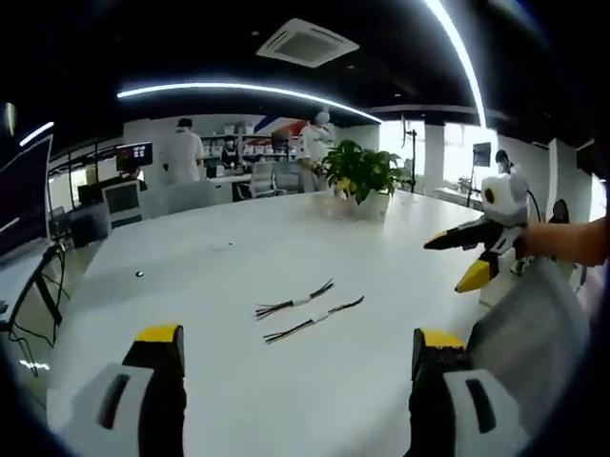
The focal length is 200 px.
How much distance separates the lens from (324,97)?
175.00 inches

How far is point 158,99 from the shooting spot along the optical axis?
3.174m

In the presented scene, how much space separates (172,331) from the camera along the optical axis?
0.081 m

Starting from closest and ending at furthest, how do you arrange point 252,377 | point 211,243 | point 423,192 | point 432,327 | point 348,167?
point 252,377, point 432,327, point 211,243, point 348,167, point 423,192

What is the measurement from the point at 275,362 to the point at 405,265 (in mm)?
378

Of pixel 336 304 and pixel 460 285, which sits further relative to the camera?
pixel 336 304

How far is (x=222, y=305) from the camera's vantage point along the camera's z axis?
31.6 cm

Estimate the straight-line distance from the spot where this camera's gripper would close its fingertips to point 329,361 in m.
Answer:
0.148

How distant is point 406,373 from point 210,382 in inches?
9.50

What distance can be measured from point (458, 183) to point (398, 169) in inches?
149.68

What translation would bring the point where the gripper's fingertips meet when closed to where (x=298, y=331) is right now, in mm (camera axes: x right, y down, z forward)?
(-4, 89, 145)

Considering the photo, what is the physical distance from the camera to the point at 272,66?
289.9 centimetres

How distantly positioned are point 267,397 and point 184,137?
2.814 meters

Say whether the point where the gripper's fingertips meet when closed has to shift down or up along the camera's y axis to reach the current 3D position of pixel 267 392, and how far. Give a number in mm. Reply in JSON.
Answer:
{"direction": "down", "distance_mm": 126}

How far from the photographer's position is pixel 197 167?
7.767ft

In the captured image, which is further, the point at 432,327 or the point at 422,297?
the point at 422,297

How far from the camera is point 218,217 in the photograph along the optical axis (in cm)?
83.3

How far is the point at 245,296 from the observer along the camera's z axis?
1.125 ft

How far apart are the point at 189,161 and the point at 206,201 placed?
1.560 metres

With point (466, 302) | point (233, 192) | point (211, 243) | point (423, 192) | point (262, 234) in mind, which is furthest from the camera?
point (423, 192)

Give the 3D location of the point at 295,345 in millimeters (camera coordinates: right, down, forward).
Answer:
(-10, 149, 245)

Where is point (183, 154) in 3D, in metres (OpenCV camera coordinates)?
(-1.535, -1.037, 2.090)

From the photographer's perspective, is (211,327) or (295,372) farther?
(211,327)

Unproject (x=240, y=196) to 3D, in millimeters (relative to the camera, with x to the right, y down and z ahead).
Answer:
(-1057, -658, 3228)

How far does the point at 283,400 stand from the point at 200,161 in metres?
2.890

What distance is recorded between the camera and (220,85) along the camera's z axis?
3.236 m

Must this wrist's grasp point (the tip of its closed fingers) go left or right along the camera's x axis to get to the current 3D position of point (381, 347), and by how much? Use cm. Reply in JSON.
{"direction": "right", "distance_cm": 11.1}
